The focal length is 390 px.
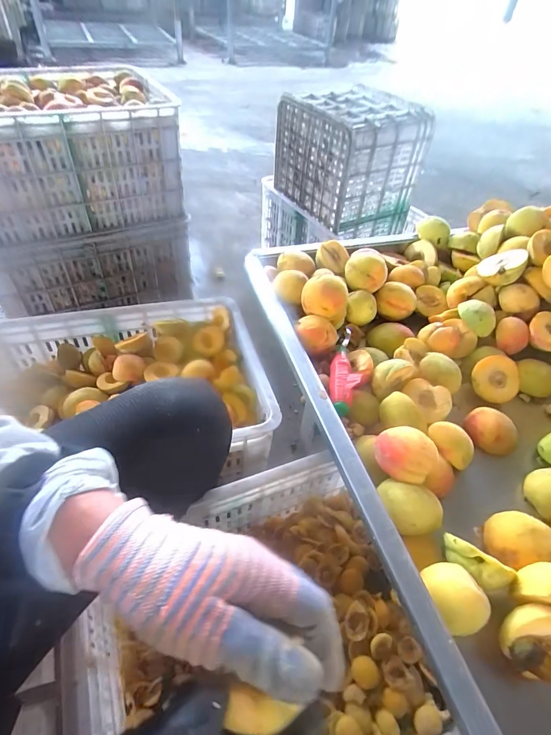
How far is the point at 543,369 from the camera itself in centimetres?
53.3

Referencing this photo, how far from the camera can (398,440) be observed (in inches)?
15.76

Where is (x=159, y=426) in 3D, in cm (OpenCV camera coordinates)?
(-11.3, 5.8, 38.2)

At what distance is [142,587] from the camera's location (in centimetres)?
19.5

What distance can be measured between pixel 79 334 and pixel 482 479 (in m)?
0.762

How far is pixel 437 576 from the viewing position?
333mm

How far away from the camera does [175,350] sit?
2.699 feet

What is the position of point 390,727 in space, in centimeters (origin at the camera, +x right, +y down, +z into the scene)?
(13.6, 42.5, 46.4)

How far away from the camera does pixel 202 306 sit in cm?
81.2

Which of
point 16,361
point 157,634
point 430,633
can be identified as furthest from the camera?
point 16,361

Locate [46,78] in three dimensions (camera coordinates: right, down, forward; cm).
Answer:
(-60.5, -76.2, 103.6)

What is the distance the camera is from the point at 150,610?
0.629 feet

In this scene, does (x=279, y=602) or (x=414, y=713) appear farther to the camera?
(x=414, y=713)

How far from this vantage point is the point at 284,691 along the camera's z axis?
185 millimetres

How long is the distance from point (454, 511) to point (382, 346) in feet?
0.766

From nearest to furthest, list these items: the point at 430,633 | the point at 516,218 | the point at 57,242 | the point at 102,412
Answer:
the point at 430,633 < the point at 102,412 < the point at 516,218 < the point at 57,242

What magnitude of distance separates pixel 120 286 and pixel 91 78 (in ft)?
1.822

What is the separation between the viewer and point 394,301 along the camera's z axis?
59.0 cm

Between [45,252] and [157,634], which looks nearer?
[157,634]

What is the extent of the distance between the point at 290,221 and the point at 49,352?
0.837 m

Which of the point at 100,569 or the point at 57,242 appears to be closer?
the point at 100,569

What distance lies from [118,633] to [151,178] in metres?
0.991

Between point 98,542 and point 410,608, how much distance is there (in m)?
0.240
